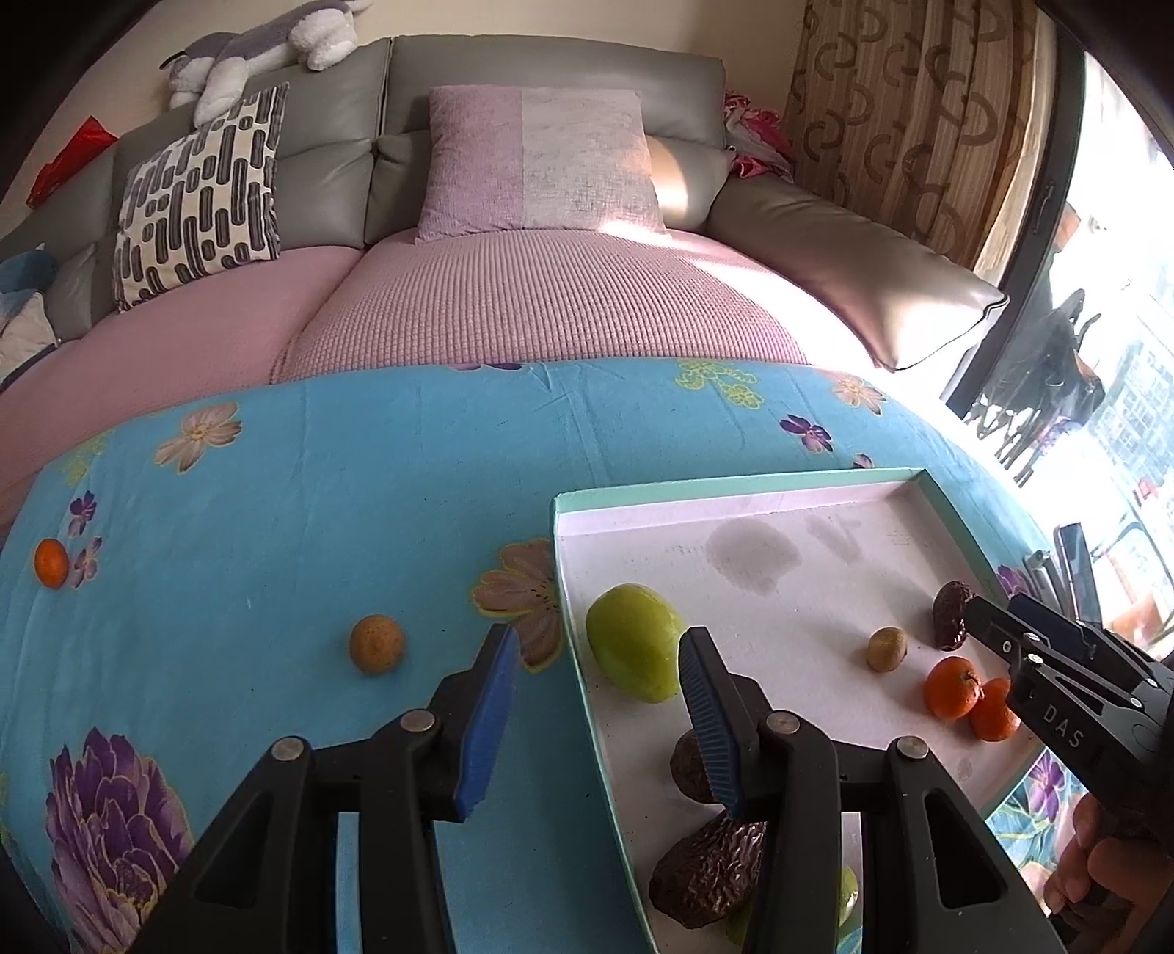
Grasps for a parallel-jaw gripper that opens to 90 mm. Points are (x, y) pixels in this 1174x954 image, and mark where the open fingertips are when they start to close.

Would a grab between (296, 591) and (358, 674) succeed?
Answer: No

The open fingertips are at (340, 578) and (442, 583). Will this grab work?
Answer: No

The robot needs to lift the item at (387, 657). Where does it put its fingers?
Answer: [[338, 678], [420, 618]]

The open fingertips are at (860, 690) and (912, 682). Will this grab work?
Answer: No

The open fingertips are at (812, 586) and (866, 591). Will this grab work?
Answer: No

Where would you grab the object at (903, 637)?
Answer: [[860, 623], [899, 688]]

